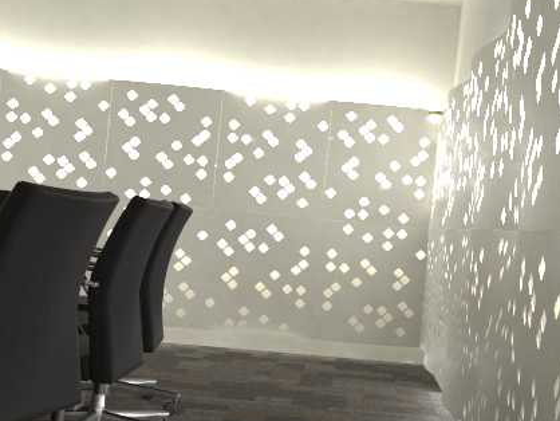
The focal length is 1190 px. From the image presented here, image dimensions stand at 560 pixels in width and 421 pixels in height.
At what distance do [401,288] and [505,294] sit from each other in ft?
11.1

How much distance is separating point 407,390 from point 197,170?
72.1 inches

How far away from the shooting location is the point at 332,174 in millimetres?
6499

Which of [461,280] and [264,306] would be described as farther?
[264,306]

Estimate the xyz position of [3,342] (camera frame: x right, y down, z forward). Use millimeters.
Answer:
(-493, 237, 2212)

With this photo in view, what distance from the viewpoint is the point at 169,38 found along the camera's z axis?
6.71m

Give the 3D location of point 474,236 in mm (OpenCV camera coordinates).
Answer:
(621, 84, 3751)

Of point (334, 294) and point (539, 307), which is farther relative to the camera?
point (334, 294)

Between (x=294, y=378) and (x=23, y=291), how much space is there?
3425mm

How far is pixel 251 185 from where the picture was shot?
652cm

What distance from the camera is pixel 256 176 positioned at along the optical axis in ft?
21.4

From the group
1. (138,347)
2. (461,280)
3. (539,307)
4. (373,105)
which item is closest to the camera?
(539,307)

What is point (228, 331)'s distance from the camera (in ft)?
21.9

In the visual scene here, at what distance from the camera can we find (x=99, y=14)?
265 inches

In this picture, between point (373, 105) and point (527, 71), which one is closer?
point (527, 71)

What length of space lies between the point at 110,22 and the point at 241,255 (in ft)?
4.90

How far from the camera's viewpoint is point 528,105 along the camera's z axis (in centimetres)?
291

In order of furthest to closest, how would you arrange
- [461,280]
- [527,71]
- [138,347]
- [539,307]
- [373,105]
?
[373,105] > [461,280] > [138,347] > [527,71] > [539,307]

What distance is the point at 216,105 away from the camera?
6540 millimetres

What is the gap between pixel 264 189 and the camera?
6.51 meters

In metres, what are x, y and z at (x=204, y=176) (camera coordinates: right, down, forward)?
(-0.41, -0.19, 6.69)

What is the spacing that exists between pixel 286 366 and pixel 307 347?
25.1 inches

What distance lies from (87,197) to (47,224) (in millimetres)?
113
